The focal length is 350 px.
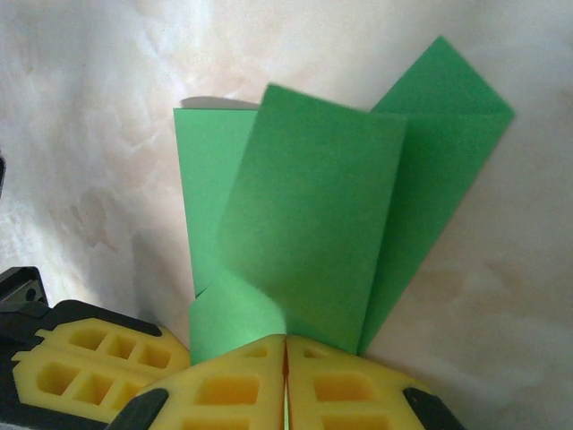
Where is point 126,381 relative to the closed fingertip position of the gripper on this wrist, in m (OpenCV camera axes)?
(-0.051, 0.016, 0.017)

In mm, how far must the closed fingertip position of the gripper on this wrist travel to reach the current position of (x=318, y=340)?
12

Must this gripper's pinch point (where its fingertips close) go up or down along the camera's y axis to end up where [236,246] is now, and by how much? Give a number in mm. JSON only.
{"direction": "up", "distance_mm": 28}

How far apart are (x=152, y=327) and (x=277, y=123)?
0.10 meters

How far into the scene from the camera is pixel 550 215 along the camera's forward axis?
0.05m

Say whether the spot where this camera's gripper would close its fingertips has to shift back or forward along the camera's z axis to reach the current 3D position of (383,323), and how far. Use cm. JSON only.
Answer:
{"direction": "back", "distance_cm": 2.0}

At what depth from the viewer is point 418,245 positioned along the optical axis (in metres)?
0.06

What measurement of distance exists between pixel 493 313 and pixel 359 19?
0.06 metres

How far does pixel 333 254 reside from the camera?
0.07 meters

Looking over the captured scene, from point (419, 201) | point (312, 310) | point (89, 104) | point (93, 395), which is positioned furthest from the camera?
point (89, 104)

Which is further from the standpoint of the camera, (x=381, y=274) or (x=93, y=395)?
(x=93, y=395)

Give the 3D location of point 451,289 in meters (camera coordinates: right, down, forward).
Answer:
(0.029, 0.013, 0.062)

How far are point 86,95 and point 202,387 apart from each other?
120 mm

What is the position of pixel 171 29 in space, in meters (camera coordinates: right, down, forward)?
(-0.030, -0.050, 0.092)

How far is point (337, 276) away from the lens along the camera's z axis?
75 mm

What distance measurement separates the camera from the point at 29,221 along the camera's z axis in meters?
0.23

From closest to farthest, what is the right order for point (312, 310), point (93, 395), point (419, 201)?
point (419, 201), point (312, 310), point (93, 395)

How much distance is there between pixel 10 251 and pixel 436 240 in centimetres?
34.9

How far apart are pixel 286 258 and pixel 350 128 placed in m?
0.03

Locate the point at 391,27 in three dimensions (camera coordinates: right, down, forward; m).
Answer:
(0.017, -0.031, 0.057)

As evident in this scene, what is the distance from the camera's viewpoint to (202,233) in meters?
0.10

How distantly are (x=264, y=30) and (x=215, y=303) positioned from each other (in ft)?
0.25

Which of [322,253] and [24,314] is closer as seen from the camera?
[322,253]

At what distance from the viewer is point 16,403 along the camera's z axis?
0.09 meters

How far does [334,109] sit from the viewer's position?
6.5 cm

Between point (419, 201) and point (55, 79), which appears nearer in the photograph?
point (419, 201)

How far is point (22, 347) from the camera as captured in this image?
11.1cm
